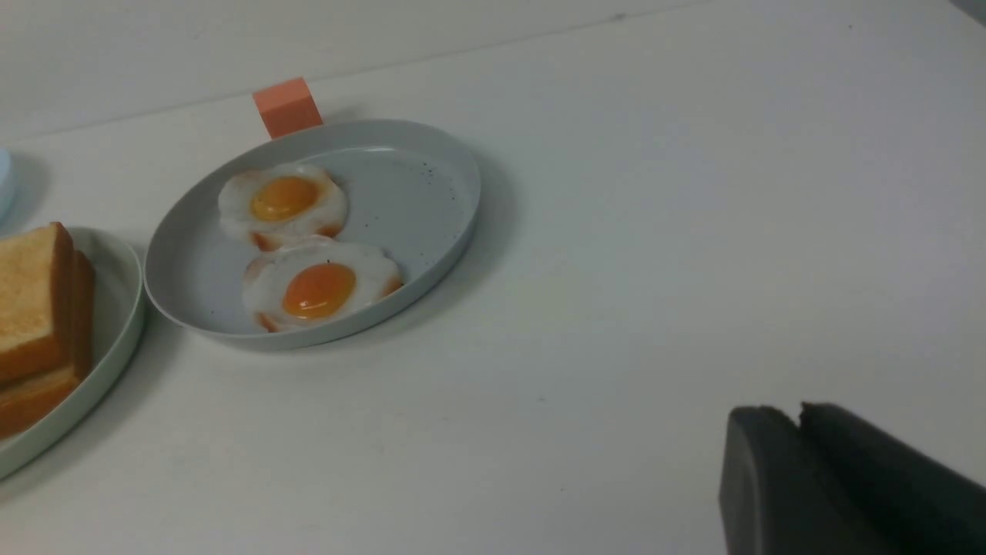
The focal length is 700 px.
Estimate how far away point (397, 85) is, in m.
0.522
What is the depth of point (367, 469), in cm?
28.5
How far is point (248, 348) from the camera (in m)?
0.341
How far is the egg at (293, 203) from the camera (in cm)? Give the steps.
Physical span ≈ 7.4 cm
Edge pixels: (219, 219), (343, 193)
Span in pixels = √((343 - 219)² + (219 - 193)²) = 127 px
Distance = focal length · physical span / span in pixels = 700 · 7.4 / 127 = 40.8 cm
